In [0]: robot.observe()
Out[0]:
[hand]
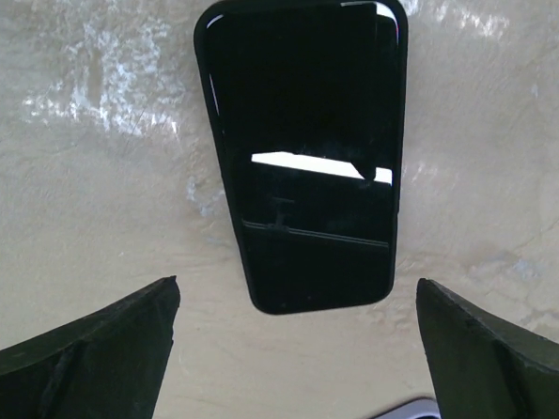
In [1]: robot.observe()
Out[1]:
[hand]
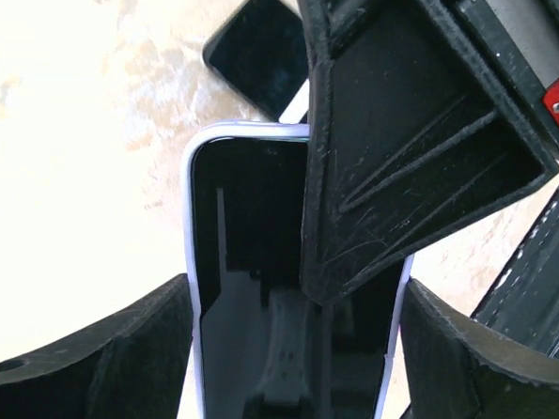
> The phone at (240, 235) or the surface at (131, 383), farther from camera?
The phone at (240, 235)
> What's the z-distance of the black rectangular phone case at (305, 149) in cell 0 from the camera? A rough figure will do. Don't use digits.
One hundred sixty-four millimetres
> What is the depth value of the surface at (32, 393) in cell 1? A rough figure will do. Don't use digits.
Sixty-four millimetres
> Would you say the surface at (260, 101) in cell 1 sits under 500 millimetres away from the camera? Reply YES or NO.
YES
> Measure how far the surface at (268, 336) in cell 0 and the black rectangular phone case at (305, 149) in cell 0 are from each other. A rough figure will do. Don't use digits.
One hundred thirty-one millimetres
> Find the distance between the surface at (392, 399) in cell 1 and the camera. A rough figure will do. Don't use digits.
Two hundred seventy-three millimetres
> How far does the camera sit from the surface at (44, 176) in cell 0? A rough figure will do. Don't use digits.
One hundred eighty-four millimetres
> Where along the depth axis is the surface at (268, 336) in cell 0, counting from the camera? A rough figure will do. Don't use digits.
Two hundred forty-six millimetres
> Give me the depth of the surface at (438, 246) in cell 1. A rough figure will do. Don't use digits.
Two hundred eighty-four millimetres
